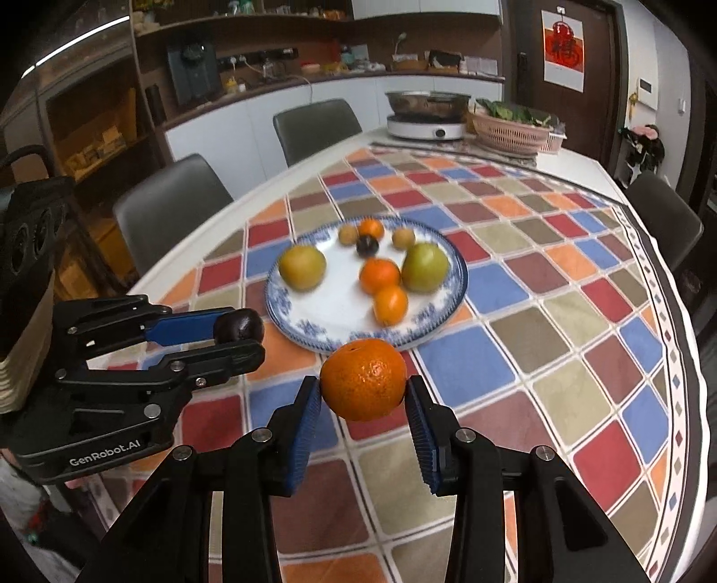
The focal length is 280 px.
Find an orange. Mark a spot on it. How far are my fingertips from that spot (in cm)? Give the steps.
Where the fingertips would meet: at (364, 385), depth: about 12.9 cm
Orange: at (363, 385), depth: about 10.8 cm
Ahead = object depth - fingertip depth = 10.8 - 12.9 = -2.1 cm
Right of the fingertips: about -0.1 cm
Down from the fingertips: about -0.6 cm
Straight-line distance = sqrt(ahead^2 + right^2 + down^2) = sqrt((-2.1)^2 + (-0.1)^2 + (-0.6)^2) = 2.2 cm
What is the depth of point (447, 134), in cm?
63.2
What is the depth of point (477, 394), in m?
0.201
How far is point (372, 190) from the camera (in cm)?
46.5
